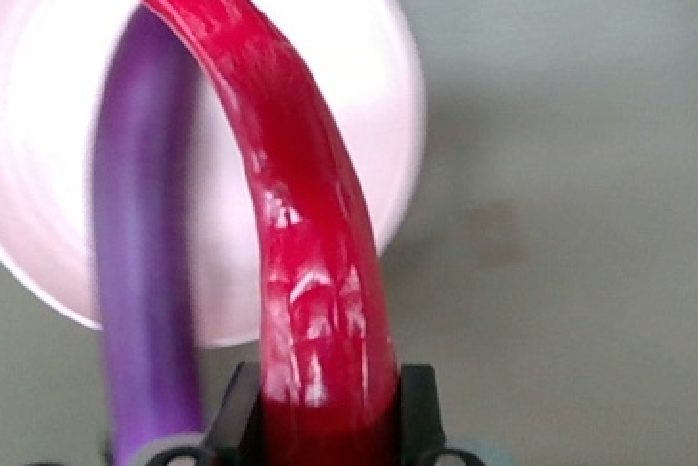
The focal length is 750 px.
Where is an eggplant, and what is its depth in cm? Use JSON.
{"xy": [146, 234], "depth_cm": 28.8}
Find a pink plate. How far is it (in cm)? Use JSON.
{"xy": [31, 68], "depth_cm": 32.4}
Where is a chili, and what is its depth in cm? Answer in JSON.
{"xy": [307, 234], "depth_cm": 13.5}
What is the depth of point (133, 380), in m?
0.287
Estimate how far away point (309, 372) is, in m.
0.131
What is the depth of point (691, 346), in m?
0.334
